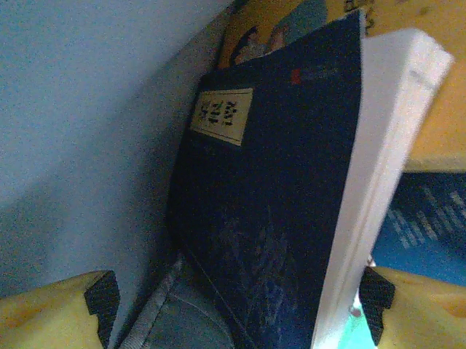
Measured from the fingertips, the thick dark-blue book @ (277,196) is 35 millimeters away.
